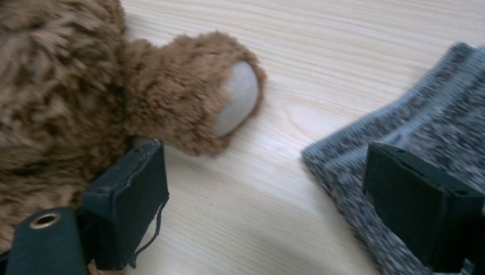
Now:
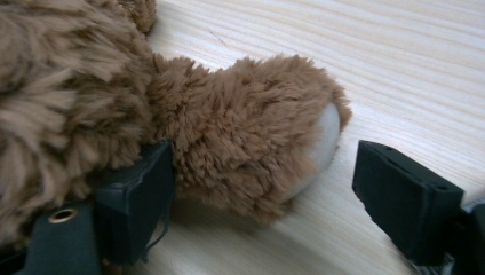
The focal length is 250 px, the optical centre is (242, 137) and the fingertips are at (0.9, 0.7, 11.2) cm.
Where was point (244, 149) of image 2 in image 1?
[182, 85]
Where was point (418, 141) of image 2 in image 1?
[320, 95]
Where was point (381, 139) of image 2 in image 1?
[295, 96]
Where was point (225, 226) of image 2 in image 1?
[181, 163]
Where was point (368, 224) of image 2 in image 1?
[286, 151]
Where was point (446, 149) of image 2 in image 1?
[340, 99]
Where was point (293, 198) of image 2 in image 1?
[228, 136]
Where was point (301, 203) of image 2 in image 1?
[236, 142]
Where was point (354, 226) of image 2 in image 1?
[275, 154]
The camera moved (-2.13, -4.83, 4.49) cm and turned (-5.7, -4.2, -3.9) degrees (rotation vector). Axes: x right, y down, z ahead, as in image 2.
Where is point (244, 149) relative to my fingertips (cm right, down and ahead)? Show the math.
In image 1: (182, 85)
Lens distortion: small
Corrected for the turn = (182, 85) rotated by (5.7, 4.2, 3.9) degrees = (204, 56)
Parallax in y = 56 - 149 = -93 px
Pixels from centre = 56 - 137 = -81 px
Depth = (focal length * move down - pixels from centre * move ahead) / parallax = (250 * (-4.83) - (-81) * 4.49) / (-93) = (-1207.5 - (-363.69)) / (-93) = -843.81 / (-93) = 9.1 cm
Right of the camera = (x - centre x) * depth / focal length = (244 - 242) * 9.1 / 250 = 0.1 cm
Down from the camera = (y - centre y) * depth / focal length = (149 - 137) * 9.1 / 250 = 0.4 cm
From the fingertips = (right, down, depth) - fingertips = (0.1, 0.4, 9.1) - (0.9, 0.7, 11.2) = (-0.8, -0.3, -2.1) cm
If I closed now, would that point be between the fingertips? yes
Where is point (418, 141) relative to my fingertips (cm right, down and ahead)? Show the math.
In image 1: (320, 95)
Lens distortion: small
Corrected for the turn = (320, 95) rotated by (5.7, 4.2, 3.9) degrees = (346, 74)
Parallax in x = 346 - 418 = -72 px
Pixels from centre = 346 - 242 = 104 px
Depth = (focal length * move right - pixels from centre * move ahead) / parallax = (250 * (-2.13) - 104 * 4.49) / (-72) = (-532.5 - 466.96) / (-72) = -999.46 / (-72) = 13.9 cm
Right of the camera = (x - centre x) * depth / focal length = (418 - 242) * 13.9 / 250 = 9.8 cm
Down from the camera = (y - centre y) * depth / focal length = (141 - 137) * 13.9 / 250 = 0.2 cm
From the fingertips = (right, down, depth) - fingertips = (9.8, 0.2, 13.9) - (0.9, 0.7, 11.2) = (8.9, -0.5, 2.7) cm
If I closed now, would that point be between the fingertips? no
